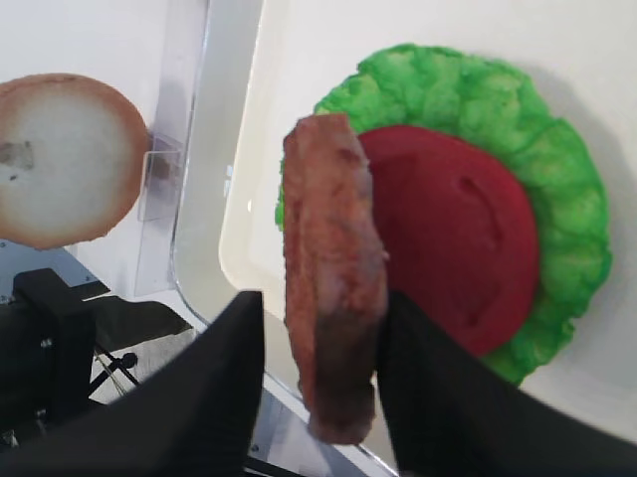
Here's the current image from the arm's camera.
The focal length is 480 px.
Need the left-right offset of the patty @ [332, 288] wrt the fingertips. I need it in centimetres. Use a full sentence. Relative to the jaws, the side-to-side position of the patty @ [332, 288] is 0.3 centimetres to the right.
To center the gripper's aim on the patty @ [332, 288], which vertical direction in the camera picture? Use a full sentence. In my own camera frame, to point at the patty @ [332, 288] I have to go up.
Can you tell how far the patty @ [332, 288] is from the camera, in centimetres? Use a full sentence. The image puts the patty @ [332, 288] at a depth of 10.4 centimetres.
